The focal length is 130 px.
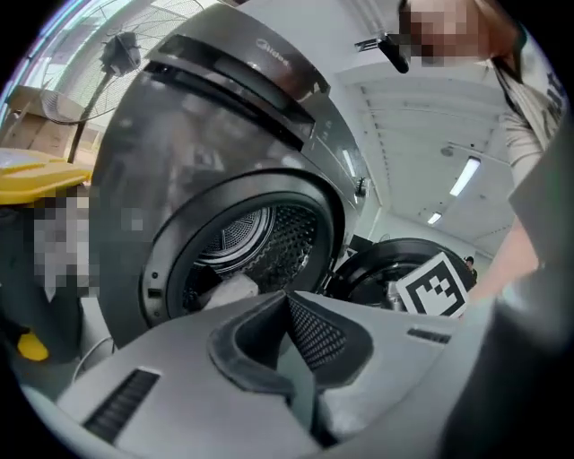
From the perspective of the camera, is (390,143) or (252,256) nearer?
(252,256)

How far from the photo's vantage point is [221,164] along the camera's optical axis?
13.1 cm

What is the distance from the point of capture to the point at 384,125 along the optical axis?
5.262 ft

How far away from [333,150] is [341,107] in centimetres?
177.1

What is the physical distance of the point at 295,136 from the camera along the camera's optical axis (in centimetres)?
15.8

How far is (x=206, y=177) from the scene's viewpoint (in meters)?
0.126

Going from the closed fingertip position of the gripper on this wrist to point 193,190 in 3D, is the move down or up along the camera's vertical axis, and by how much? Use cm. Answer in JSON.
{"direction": "up", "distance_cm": 9.1}

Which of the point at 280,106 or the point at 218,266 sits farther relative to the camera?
the point at 218,266

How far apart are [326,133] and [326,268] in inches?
14.56

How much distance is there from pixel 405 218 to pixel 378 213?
3.979 ft

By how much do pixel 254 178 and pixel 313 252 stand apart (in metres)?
0.335

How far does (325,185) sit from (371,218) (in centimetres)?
484.4

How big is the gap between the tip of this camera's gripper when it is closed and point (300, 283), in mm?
386

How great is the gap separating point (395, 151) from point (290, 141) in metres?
3.139

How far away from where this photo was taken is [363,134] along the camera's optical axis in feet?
5.879

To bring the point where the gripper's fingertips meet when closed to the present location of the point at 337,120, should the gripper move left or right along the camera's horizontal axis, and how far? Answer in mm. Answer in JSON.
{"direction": "right", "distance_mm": 89}

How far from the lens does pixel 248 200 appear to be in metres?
0.172

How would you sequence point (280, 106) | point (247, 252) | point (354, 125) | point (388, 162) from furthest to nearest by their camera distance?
point (388, 162), point (354, 125), point (247, 252), point (280, 106)

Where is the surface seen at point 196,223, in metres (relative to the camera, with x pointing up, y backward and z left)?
(0.003, -0.139, 0.103)

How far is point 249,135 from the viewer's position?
0.136 meters

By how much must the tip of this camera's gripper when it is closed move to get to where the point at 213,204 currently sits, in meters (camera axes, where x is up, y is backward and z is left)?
(0.078, -0.034, 0.093)

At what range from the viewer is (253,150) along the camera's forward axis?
14.6 cm

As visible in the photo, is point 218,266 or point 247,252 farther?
point 247,252

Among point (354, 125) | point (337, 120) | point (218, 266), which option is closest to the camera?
point (337, 120)

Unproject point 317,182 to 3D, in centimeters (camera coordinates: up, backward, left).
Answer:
(8.1, -24.0, -5.7)

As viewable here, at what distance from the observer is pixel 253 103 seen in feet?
0.358

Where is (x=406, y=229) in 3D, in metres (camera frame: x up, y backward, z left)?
(-0.114, -4.260, -4.725)
